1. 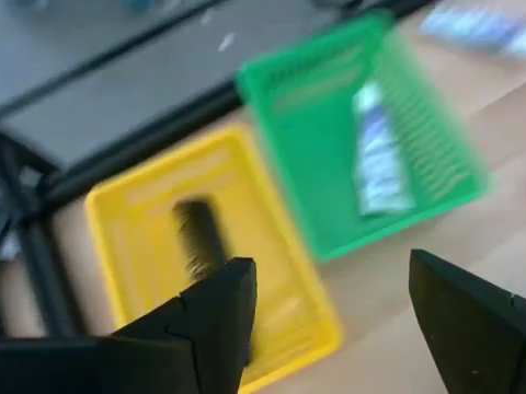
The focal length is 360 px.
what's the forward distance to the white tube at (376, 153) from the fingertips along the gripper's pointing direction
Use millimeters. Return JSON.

{"answer_mm": 161}

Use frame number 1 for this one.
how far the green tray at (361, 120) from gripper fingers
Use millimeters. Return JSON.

{"answer_mm": 186}

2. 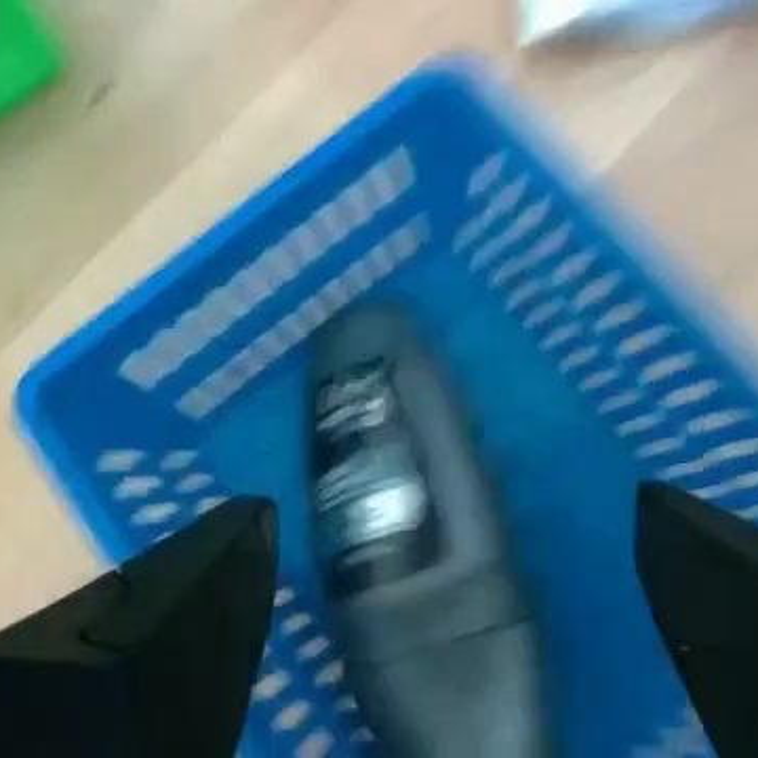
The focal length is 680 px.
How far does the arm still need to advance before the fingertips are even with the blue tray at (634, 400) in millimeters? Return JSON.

{"answer_mm": 50}

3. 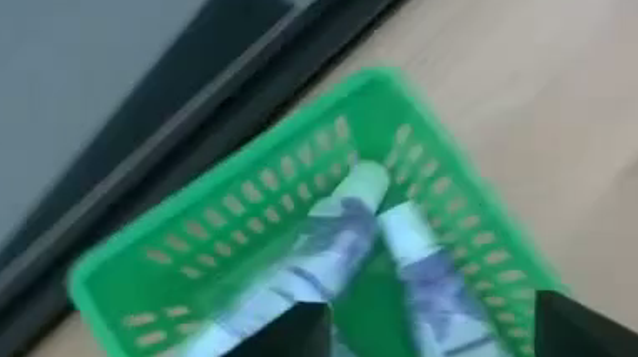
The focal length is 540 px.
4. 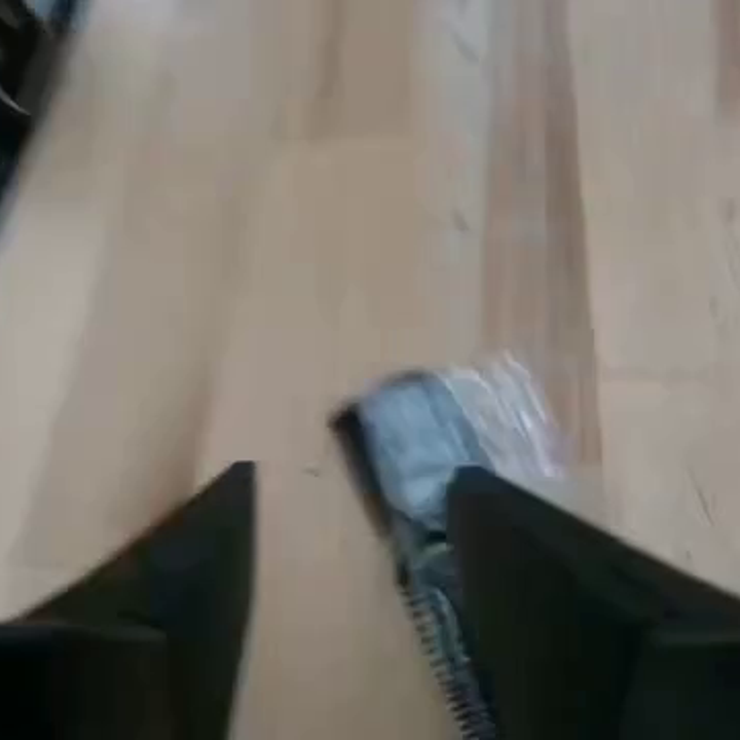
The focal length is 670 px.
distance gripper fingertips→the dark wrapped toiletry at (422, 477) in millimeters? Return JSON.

{"answer_mm": 35}

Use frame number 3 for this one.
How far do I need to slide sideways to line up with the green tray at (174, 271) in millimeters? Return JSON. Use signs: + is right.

{"right_mm": -75}

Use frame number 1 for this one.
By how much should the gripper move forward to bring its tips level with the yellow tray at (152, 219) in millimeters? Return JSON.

{"answer_mm": 153}

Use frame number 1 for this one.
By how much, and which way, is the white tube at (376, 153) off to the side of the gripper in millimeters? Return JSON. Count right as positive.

{"right_mm": 47}

